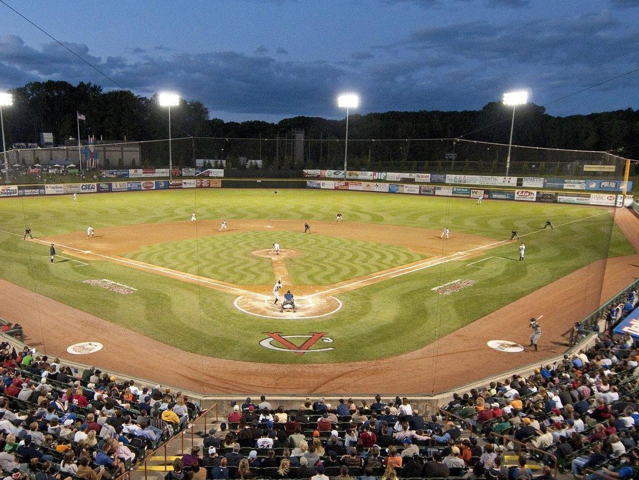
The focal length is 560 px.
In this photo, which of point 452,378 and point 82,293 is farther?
point 82,293

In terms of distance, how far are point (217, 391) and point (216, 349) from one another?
4.13m

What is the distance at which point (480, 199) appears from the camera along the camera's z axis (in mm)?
74404

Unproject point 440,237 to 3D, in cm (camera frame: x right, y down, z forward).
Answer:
(1106, -18, 5391)

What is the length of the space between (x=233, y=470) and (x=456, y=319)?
2085 centimetres

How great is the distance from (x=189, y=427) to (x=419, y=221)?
49706mm

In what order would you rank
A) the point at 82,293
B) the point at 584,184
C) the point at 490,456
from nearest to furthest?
the point at 490,456 → the point at 82,293 → the point at 584,184

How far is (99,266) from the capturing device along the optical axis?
125 feet

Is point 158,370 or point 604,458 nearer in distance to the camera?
point 604,458

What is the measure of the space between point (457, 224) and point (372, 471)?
51.7 metres

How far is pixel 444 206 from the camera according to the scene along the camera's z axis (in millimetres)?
74382

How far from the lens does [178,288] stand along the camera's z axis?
33.4 metres

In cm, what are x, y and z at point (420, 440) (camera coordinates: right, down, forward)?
(236, 475, 1345)

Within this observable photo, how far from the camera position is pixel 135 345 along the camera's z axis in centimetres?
2455

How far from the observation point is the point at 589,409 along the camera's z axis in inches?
651

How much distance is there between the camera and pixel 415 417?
51.4ft

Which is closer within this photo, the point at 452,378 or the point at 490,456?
the point at 490,456

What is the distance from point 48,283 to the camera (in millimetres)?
33460

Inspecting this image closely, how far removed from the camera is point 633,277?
1595 inches

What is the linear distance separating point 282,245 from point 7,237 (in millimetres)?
23978

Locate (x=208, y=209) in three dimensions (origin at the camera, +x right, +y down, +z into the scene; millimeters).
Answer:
(-13747, -3679, 68998)

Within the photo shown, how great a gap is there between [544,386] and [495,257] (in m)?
26.4

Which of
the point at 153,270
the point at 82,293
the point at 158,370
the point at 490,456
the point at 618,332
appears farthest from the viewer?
the point at 153,270
